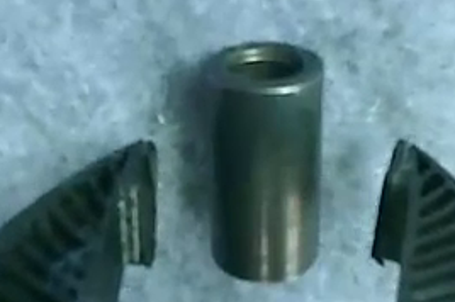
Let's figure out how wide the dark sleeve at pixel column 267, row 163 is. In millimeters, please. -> 16 millimeters.
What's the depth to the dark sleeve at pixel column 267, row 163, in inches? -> 4 inches.
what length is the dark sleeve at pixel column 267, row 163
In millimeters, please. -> 36 millimeters.
